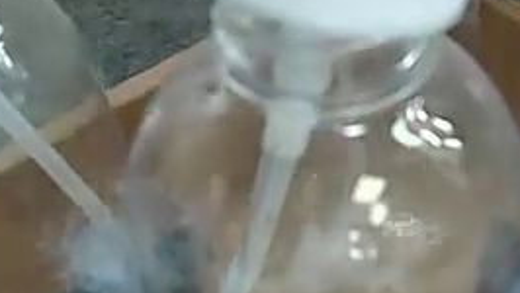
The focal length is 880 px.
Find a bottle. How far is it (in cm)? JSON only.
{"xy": [335, 161], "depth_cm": 7.7}
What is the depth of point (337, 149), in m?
0.077
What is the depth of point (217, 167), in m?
0.080
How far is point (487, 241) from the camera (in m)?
0.085
